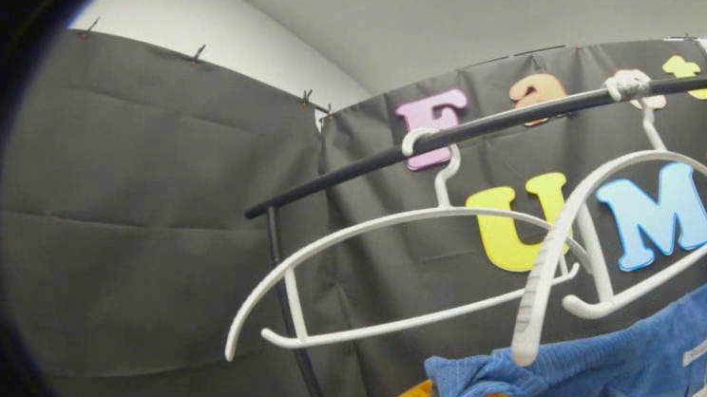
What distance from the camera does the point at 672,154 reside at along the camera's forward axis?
139mm

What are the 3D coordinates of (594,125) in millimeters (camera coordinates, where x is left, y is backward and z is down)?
(-742, -723, -294)

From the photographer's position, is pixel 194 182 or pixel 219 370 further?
pixel 194 182

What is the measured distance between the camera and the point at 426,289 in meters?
0.85

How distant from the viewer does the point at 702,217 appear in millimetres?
406

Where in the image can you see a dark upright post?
[281, 292]

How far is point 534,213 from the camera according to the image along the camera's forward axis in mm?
763

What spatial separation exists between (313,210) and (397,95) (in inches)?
24.53

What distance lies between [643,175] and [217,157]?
1.30 metres

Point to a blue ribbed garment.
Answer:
[628, 379]

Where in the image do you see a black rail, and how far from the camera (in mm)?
(525, 118), 232 mm

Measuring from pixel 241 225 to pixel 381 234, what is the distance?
1.479 ft

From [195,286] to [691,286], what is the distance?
1292 millimetres

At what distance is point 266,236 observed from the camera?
92.4cm

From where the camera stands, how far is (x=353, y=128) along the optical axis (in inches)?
48.86

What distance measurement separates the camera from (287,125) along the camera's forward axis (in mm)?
1201

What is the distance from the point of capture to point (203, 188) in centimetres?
82.8

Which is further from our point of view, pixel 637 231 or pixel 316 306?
pixel 316 306

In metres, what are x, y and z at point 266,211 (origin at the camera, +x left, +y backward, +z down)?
(0.121, -0.407, 0.018)

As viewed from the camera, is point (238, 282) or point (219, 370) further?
point (238, 282)
